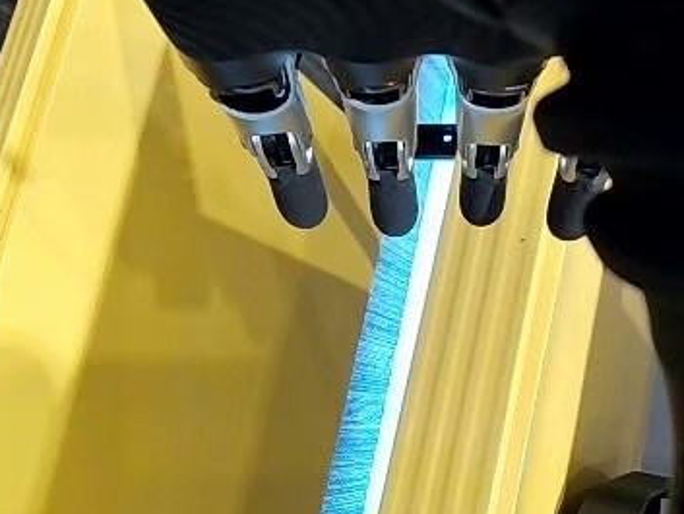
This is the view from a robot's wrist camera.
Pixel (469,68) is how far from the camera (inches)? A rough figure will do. Roughly 5in.
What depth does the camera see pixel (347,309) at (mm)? Roughly 712mm from the viewpoint.
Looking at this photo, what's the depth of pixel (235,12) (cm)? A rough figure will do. Roughly 9cm.
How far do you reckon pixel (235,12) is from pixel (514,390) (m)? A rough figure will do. About 0.13m apart.
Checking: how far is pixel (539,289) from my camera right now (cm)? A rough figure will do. Close to 19cm.
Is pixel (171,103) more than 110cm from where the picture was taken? no
